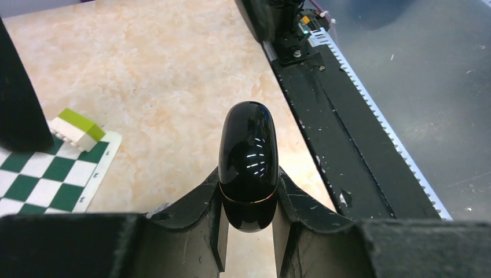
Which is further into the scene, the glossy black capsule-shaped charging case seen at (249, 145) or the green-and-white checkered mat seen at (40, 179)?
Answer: the green-and-white checkered mat
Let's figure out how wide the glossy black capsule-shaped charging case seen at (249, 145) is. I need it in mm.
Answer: 23mm
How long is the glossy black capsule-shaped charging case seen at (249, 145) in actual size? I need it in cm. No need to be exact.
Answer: 5cm
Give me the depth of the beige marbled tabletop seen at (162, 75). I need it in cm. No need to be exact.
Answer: 46cm
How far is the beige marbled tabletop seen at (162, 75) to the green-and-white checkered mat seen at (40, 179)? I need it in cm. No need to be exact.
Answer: 25cm
